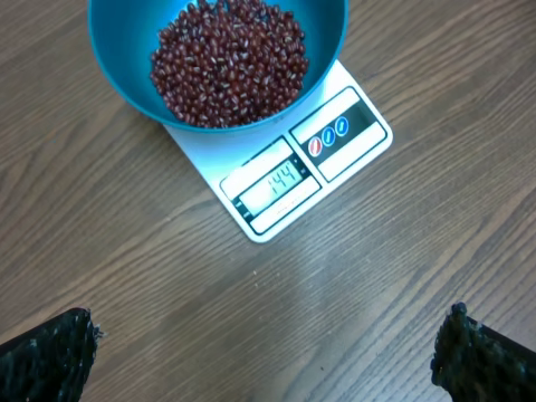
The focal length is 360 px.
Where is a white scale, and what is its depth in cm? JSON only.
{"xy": [274, 166], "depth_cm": 30.2}
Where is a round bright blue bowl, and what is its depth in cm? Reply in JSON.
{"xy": [127, 21], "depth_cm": 26.4}
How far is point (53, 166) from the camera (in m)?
0.323
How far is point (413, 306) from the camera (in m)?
0.307
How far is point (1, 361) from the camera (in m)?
0.065
